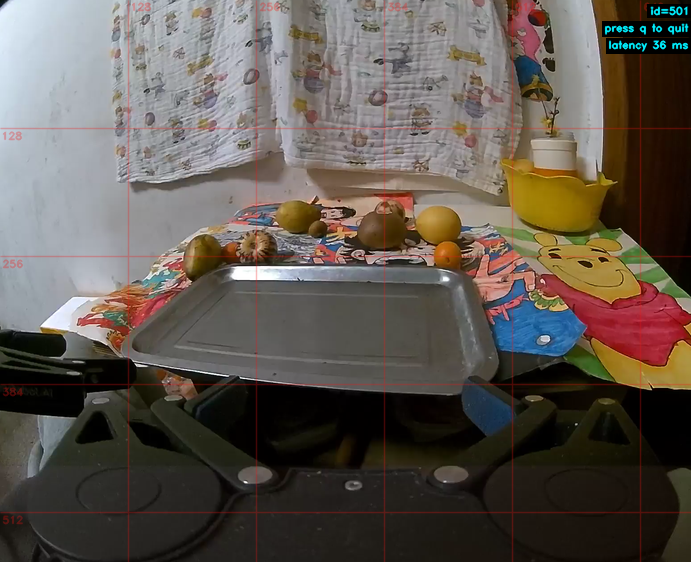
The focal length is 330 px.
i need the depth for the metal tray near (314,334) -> 281 mm.
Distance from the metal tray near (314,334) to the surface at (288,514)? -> 238 mm.
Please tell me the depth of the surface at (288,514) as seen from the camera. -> 43 mm.
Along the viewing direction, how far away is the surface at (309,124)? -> 577 mm.
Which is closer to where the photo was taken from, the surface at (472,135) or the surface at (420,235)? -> The surface at (420,235).
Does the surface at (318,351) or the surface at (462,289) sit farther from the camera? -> The surface at (462,289).
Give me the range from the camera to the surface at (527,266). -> 315 mm.
